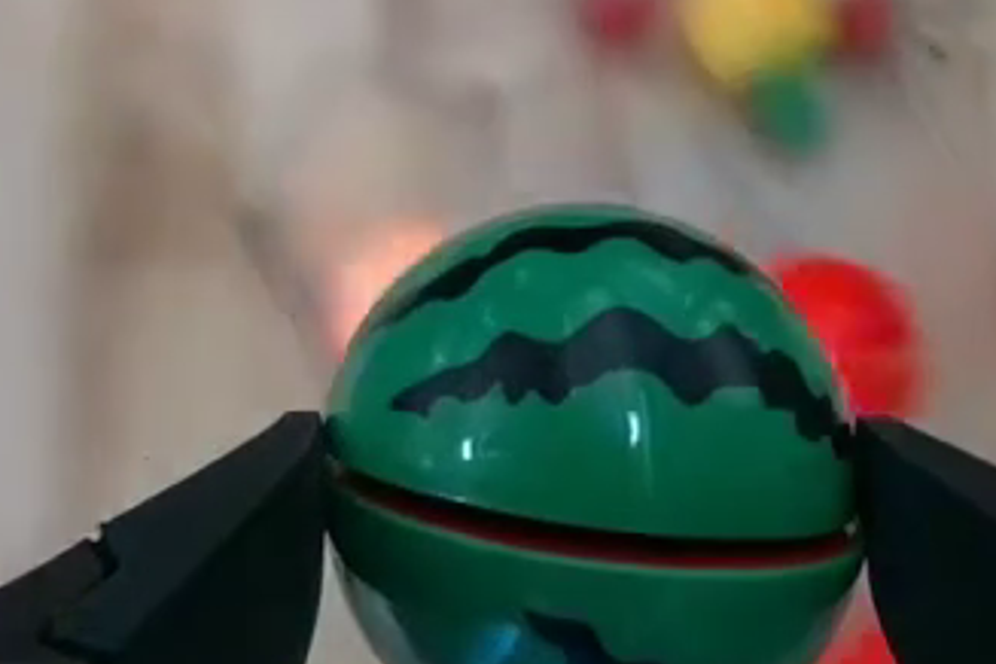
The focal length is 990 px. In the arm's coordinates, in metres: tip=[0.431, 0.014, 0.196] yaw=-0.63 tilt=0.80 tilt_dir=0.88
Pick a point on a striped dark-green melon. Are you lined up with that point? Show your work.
Striped dark-green melon: at (589, 476)
Where the gripper would land, going straight down: (590, 458)
Error right in the picture ≈ -0.003 m
Error up in the picture ≈ -0.007 m
Picture right, in the arm's axes = (cos(yaw), sin(yaw)) = (cos(-0.63), sin(-0.63)) = (0.808, -0.589)
Picture up, in the arm's axes = (-sin(yaw), cos(yaw)) = (0.589, 0.808)
Move = error right × picture right + error up × picture up = -0.003 × (0.808, -0.589) + (-0.007) × (0.589, 0.808) = (-0.007, -0.004) m
New position = tip + move = (0.431, 0.014) + (-0.007, -0.004) = (0.424, 0.010) m
Distance to move = √((-0.007)² + (-0.004)²) = 0.008 m
Lined up (within 0.02 m)? 0.008 < 0.02, so yes
